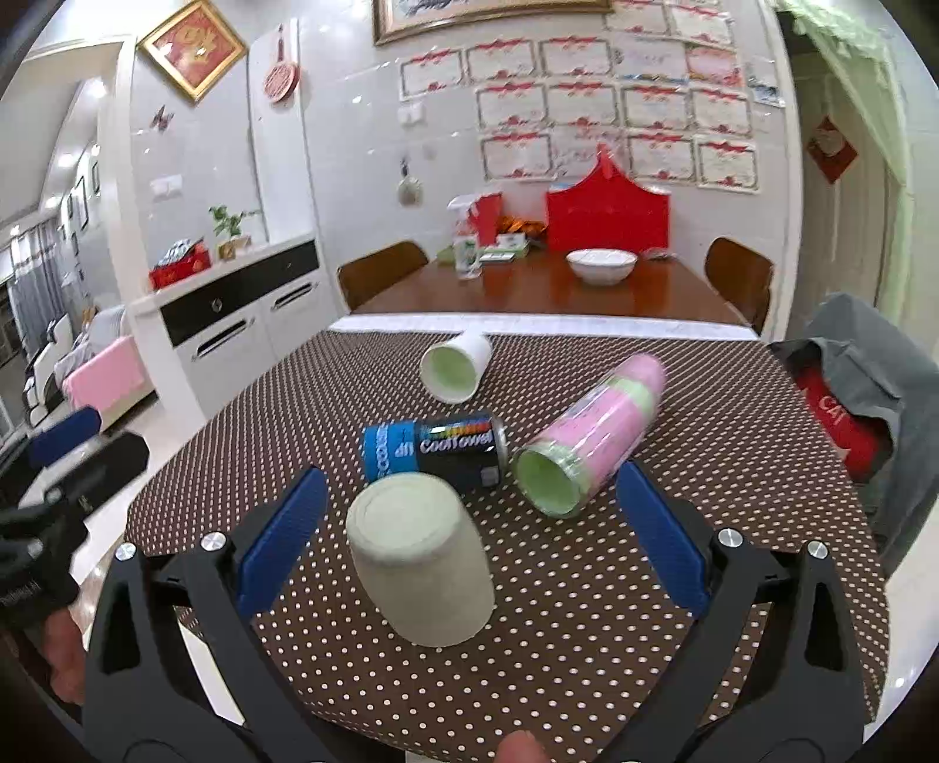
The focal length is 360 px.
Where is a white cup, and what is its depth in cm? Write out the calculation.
Position in the image: (455, 366)
Endpoints: (426, 351), (482, 376)
Apparent size = √((482 − 426)² + (376 − 351)²) = 61 px
Actual size ≈ 7.4 cm
Distance from the camera = focal length × actual size ÷ apparent size = 360 × 7.4 ÷ 61 = 43.7 cm
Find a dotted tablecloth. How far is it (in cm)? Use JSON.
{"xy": [587, 633], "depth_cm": 17.7}
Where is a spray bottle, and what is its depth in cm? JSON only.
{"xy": [466, 250], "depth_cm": 90.8}
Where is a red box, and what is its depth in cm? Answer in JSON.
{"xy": [607, 213], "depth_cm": 102.7}
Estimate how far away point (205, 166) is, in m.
1.153
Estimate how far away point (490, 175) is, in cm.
125.8
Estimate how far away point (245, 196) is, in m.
1.436
